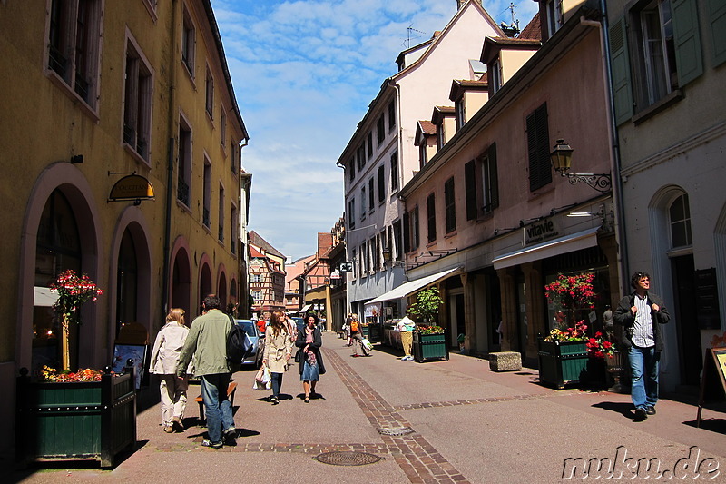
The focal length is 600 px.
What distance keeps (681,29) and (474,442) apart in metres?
7.00

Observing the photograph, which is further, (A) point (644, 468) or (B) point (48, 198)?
(B) point (48, 198)

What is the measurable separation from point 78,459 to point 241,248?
28.8 meters

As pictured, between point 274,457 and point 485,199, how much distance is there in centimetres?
1341

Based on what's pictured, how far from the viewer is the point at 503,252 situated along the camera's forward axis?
16.5 metres

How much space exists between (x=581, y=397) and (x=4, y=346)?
826cm

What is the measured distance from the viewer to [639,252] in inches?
406

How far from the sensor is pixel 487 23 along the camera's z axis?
30078mm

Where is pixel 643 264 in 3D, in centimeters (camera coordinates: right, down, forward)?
(480, 39, 1017)

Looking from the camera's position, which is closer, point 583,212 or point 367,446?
point 367,446

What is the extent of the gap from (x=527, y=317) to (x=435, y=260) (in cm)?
797

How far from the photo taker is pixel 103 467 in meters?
5.63

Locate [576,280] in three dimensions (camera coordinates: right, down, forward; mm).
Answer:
(4024, 718, 11203)

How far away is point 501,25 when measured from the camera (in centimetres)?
2917

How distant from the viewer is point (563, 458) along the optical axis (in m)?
5.93

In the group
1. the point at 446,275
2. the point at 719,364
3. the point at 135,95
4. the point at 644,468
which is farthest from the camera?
the point at 446,275

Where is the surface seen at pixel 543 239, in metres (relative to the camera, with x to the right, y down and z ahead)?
(4.25, -0.06, 14.03)

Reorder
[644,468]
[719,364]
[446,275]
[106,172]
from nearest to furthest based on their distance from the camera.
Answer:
[644,468], [719,364], [106,172], [446,275]

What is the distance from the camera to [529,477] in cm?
531

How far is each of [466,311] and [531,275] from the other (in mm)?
4940

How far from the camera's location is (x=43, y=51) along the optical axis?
7473mm

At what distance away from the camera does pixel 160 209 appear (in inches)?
513

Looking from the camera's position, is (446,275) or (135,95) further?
(446,275)
